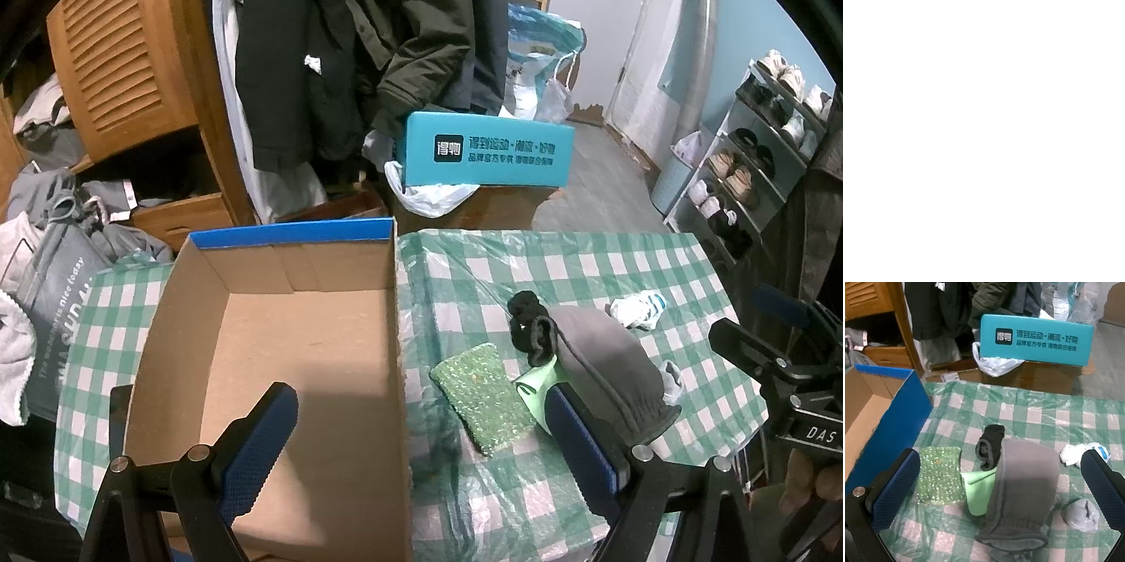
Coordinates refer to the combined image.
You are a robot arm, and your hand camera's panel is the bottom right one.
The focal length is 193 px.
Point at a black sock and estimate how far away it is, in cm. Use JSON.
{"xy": [991, 445], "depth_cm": 30.7}
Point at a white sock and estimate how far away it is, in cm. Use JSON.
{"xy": [1074, 454], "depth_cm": 30.8}
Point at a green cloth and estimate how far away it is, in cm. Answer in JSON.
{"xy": [979, 492], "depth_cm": 29.6}
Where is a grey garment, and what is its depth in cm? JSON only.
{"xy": [1022, 495], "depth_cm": 22.7}
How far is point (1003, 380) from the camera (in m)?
0.69
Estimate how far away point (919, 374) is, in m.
0.99
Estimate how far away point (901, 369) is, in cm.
33.1
